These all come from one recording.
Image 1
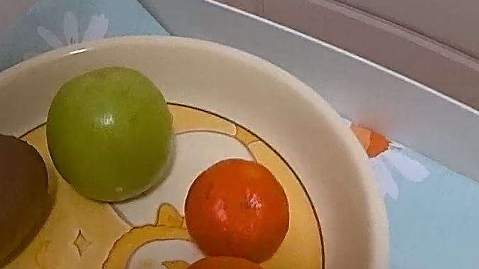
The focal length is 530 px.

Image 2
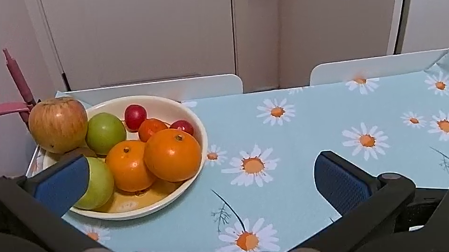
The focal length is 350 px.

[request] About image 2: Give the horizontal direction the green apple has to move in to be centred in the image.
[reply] right
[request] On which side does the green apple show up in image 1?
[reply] left
